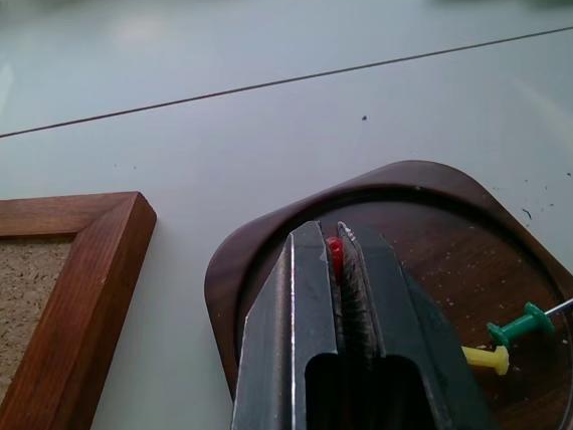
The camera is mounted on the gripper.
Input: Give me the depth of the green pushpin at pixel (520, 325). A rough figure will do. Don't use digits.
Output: eleven centimetres
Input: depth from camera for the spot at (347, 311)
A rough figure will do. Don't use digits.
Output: seven centimetres
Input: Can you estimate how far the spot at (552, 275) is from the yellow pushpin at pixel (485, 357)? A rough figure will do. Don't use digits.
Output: three centimetres
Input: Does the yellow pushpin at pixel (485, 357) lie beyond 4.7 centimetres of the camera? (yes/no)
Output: yes
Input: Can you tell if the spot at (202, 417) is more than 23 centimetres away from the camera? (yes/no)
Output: no
